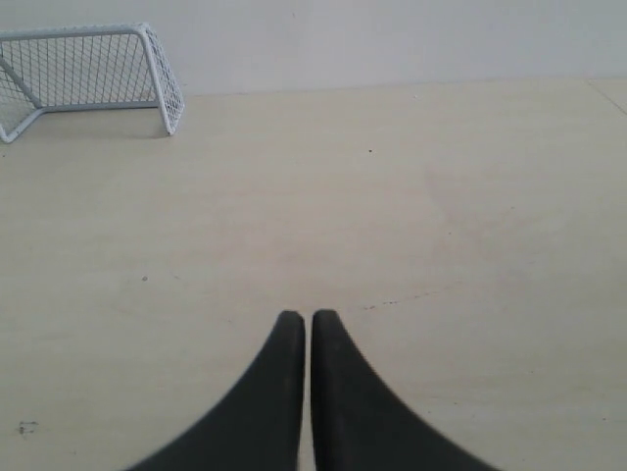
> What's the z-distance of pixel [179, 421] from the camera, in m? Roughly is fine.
About 0.29 m.
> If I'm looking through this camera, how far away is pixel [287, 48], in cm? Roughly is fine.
About 65 cm.
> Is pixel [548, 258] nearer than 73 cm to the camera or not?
Yes.
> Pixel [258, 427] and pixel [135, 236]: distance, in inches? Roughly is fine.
About 15 in.
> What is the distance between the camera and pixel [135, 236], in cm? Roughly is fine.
About 43 cm.
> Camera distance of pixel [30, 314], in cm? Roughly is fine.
About 36 cm.
